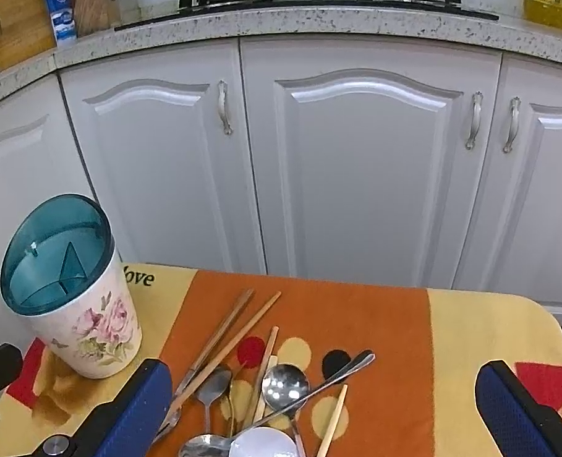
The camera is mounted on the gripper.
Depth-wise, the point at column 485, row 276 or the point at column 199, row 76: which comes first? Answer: the point at column 199, row 76
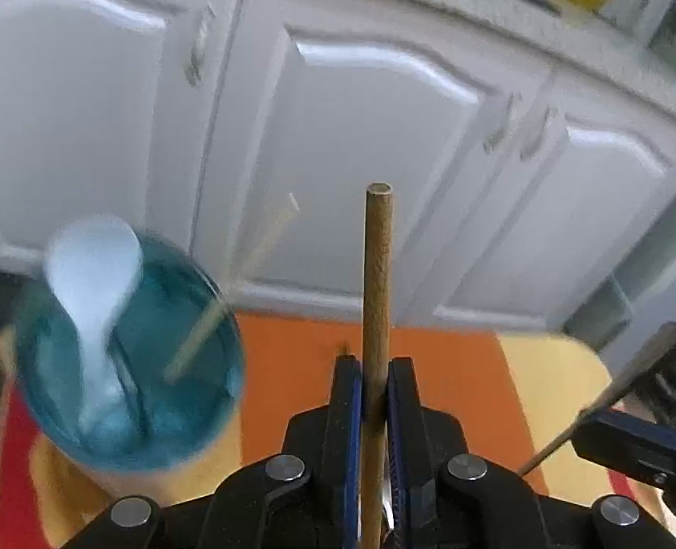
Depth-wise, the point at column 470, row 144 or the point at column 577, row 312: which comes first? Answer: the point at column 470, row 144
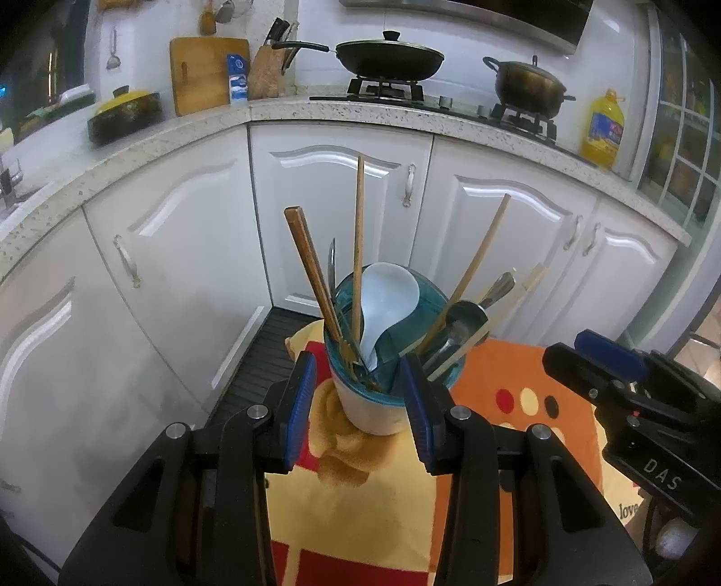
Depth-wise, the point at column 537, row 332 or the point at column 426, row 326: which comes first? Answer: the point at column 426, row 326
